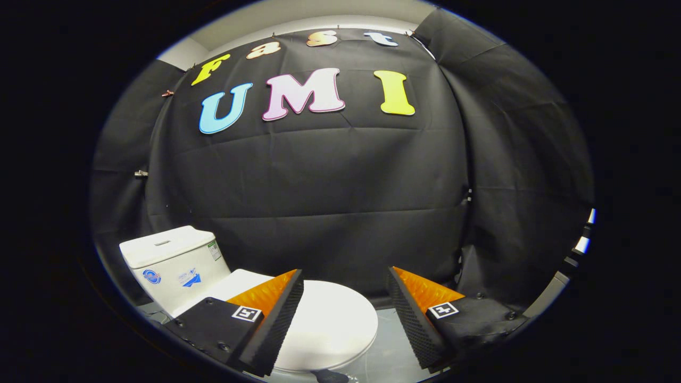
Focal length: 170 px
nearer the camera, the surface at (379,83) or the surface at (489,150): The surface at (489,150)
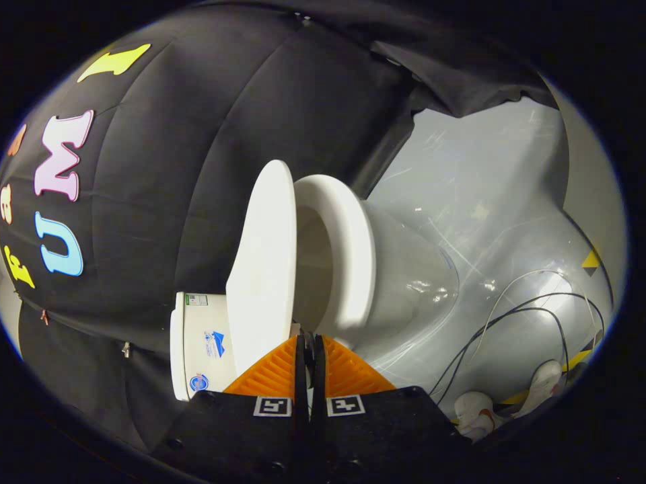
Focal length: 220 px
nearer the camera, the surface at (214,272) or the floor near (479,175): The floor near (479,175)
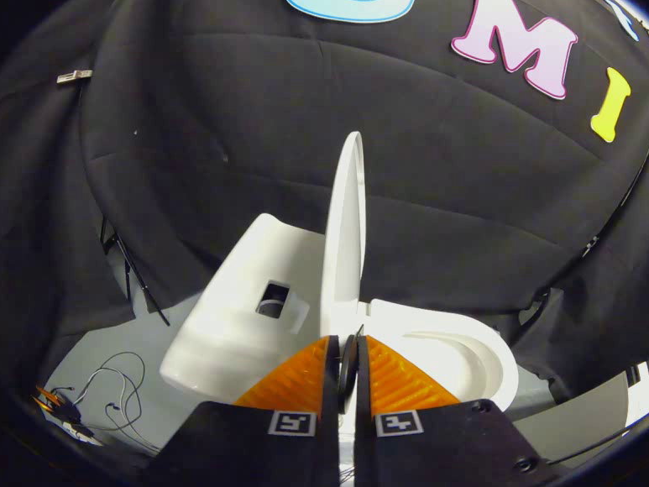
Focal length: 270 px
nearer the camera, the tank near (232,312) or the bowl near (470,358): The tank
